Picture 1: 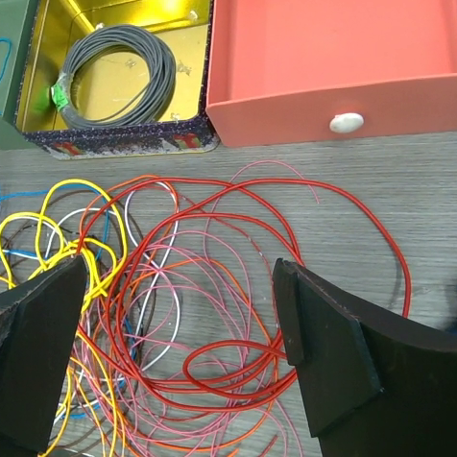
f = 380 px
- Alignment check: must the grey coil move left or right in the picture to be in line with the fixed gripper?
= right
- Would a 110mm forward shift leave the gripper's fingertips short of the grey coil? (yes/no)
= Yes
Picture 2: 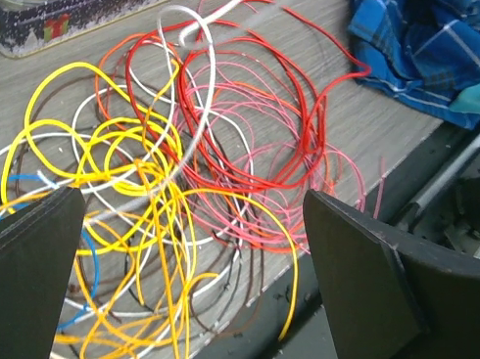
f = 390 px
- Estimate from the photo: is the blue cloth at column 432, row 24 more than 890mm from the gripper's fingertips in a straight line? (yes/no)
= No
